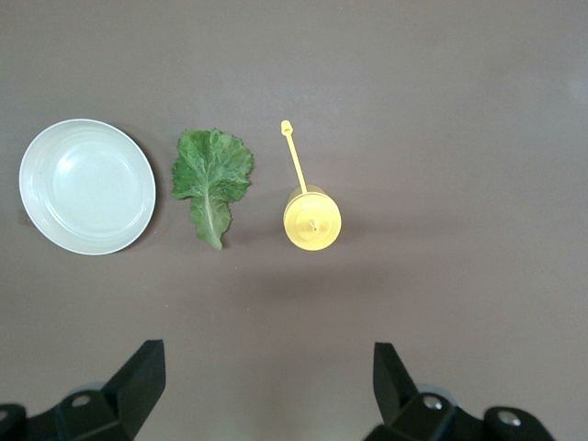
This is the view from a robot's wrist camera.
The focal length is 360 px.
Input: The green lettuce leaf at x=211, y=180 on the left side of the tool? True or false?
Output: true
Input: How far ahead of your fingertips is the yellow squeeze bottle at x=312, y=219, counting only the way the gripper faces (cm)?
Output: approx. 21 cm
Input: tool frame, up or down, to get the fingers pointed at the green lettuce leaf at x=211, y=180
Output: up
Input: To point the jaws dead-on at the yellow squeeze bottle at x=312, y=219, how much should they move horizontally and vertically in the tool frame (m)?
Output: right by 0.03 m / up by 0.04 m
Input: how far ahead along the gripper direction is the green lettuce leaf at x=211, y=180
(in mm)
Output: approx. 366 mm
